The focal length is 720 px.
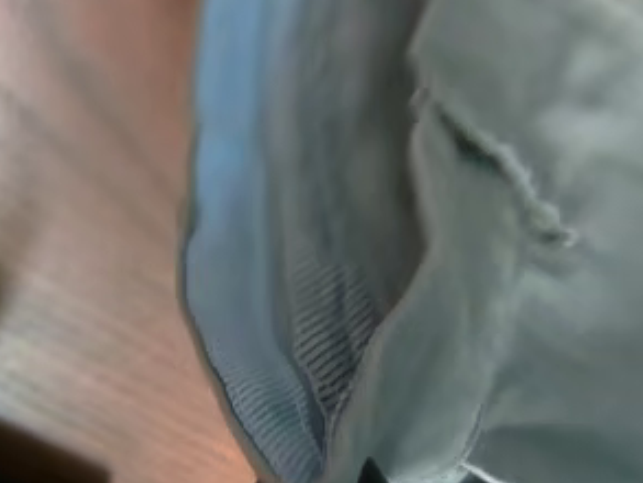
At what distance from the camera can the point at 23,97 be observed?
0.741ft

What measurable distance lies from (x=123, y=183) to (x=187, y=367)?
8.2cm

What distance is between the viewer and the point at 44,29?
22.0 centimetres

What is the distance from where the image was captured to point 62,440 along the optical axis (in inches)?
11.01

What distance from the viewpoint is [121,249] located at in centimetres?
25.7

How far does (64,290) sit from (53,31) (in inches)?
3.56

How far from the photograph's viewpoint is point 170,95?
0.241 m

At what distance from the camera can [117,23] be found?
0.226 m

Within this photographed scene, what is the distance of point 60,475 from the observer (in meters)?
0.286

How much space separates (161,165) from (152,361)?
0.080 m

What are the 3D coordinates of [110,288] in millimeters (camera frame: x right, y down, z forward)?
(-77, 17, 261)

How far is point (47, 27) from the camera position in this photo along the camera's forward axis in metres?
0.220

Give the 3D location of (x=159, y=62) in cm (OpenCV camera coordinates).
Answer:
(-5.4, -5.9, 23.5)

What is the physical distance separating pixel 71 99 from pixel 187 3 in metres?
0.049

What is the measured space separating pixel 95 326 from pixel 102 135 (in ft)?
0.240

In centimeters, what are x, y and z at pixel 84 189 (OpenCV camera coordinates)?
(-8.1, -1.8, 24.4)

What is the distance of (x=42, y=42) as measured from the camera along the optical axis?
0.221 m
